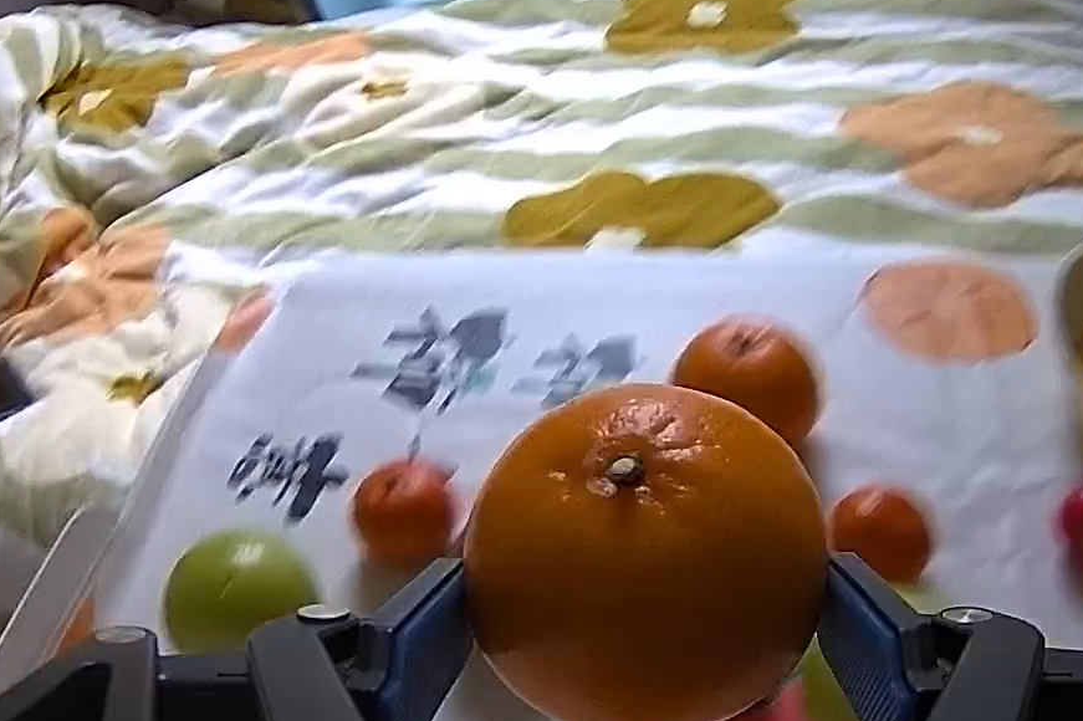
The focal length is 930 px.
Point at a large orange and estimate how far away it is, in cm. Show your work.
Location: (645, 556)
Edges: (466, 581), (825, 542)
Apparent size = √((825 − 466)² + (581 − 542)²) = 361 px
Real size ≈ 5.3 cm
Depth = focal length × real size ÷ apparent size = 930 × 5.3 ÷ 361 = 13.7 cm
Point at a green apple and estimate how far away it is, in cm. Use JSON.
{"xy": [230, 583], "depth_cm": 26.7}
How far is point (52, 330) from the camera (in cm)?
81.7
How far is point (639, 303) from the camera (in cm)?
44.3
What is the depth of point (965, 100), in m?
0.989
